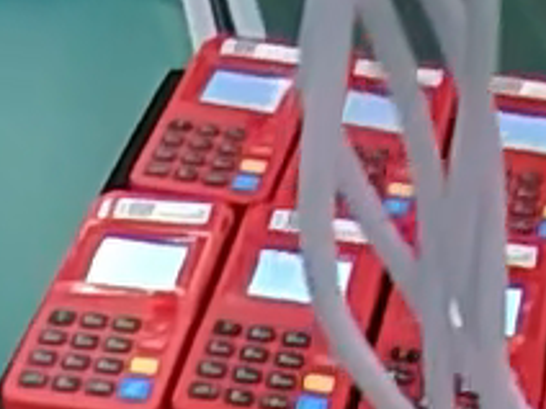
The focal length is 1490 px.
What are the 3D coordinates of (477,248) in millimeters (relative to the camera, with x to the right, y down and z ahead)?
(23, 5, 172)

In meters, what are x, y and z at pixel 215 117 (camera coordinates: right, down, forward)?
(-0.025, -0.037, 0.637)

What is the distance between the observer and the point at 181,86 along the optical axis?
0.646 m

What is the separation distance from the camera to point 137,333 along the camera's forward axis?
0.540m

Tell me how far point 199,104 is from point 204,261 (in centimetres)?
9.8

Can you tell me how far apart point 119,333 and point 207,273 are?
44mm

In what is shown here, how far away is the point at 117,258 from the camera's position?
1.896ft

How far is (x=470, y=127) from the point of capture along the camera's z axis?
0.523 ft

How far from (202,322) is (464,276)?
36.9 cm

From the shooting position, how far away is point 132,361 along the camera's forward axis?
530 millimetres

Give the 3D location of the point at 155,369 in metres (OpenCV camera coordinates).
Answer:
(-0.042, 0.059, 0.529)

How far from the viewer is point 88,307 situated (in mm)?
554

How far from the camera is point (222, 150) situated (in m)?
0.619

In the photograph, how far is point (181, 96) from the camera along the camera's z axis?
0.645 meters

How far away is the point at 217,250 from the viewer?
0.572 metres
